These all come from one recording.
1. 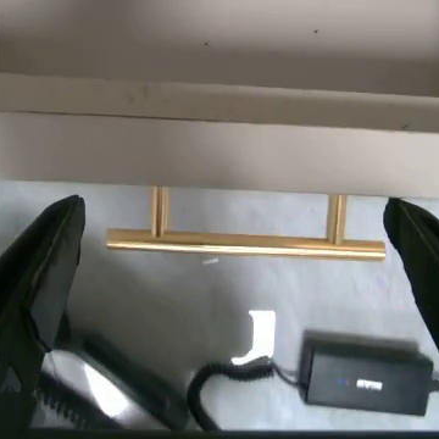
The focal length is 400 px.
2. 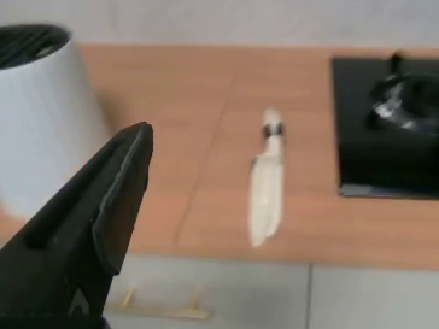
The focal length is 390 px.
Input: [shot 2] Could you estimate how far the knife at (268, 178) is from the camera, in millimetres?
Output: 493
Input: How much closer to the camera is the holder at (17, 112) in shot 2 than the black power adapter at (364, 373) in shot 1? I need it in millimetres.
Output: 266
